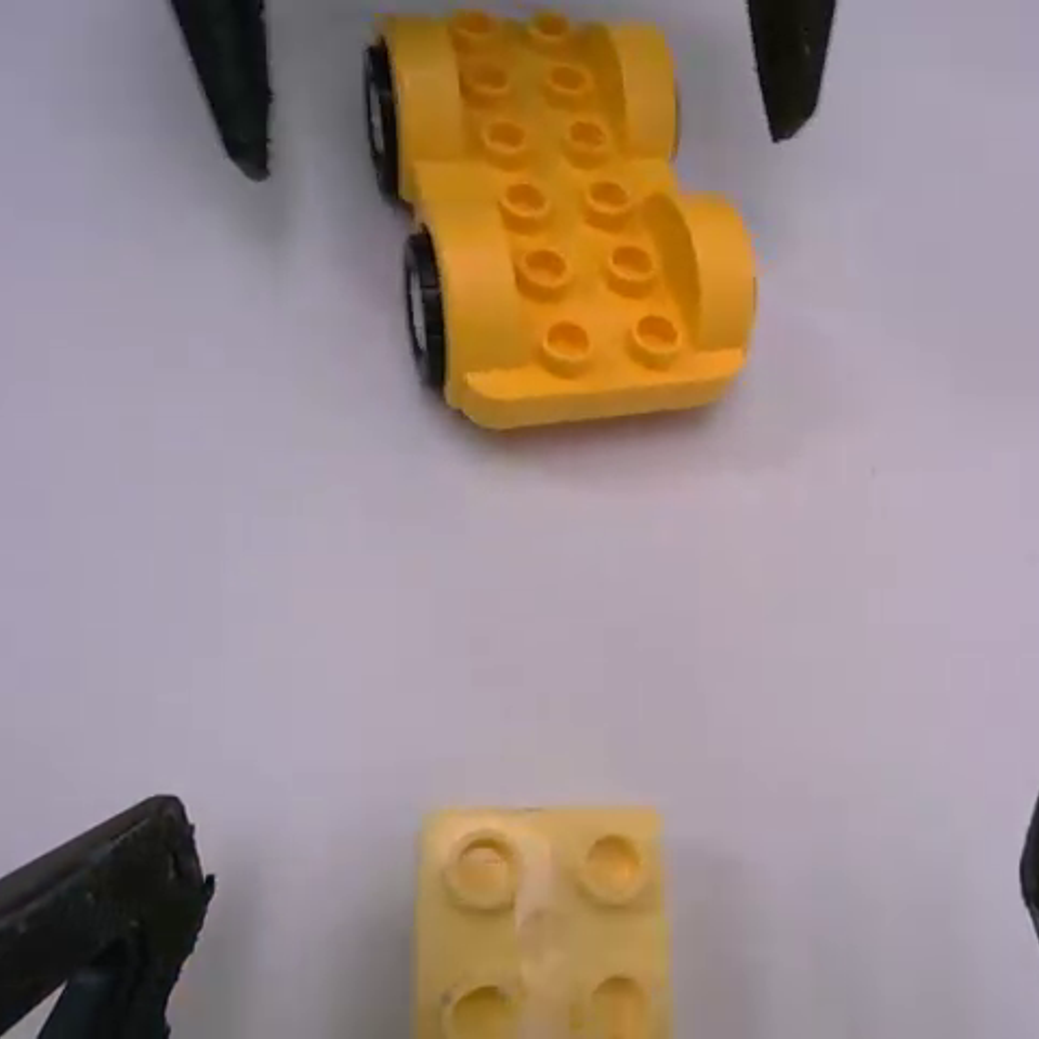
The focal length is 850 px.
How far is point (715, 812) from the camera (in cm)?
13.8
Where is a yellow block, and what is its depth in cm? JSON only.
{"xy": [544, 942], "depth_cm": 10.5}
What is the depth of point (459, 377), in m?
0.14
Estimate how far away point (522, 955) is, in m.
0.10
